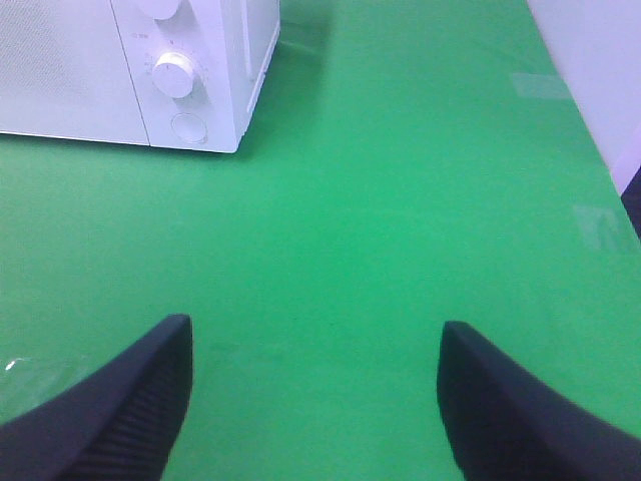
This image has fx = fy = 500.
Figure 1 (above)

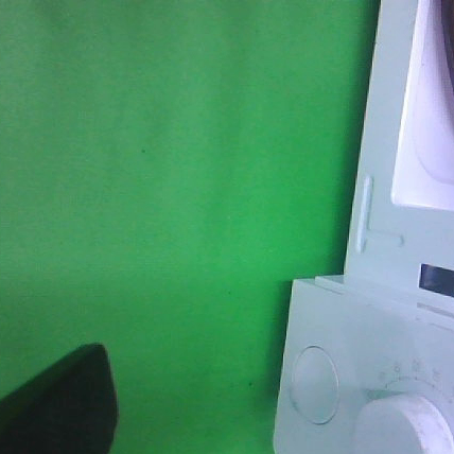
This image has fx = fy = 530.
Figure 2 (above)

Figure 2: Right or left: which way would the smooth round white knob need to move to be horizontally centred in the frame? left
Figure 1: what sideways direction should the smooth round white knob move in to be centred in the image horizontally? right
